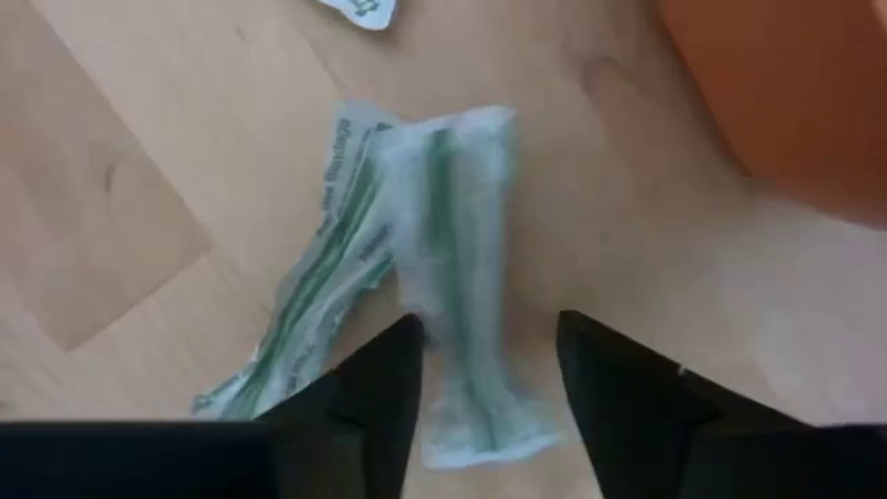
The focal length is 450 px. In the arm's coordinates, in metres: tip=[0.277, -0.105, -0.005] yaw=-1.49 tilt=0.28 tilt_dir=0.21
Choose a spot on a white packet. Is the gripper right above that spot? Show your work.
White packet: at (445, 157)
Where the gripper would land: (488, 327)
Offset right in the picture ≈ -0.011 m
Offset up in the picture ≈ 0.040 m
Picture right, in the arm's axes = (cos(yaw), sin(yaw)) = (cos(-1.49), sin(-1.49)) = (0.081, -0.997)
Picture up, in the arm's axes = (-sin(yaw), cos(yaw)) = (0.997, 0.081)
Move = offset right * picture right + offset up * picture up = -0.011 * (0.081, -0.997) + 0.040 * (0.997, 0.081) = (0.039, 0.014) m
Target = tip + move = (0.277, -0.105) + (0.039, 0.014) = (0.316, -0.091) m
Length of the move = sqrt(0.039^2 + 0.014^2) = 0.041 m
Lined up (within 0.02 m)? 0.041 >= 0.02, so no
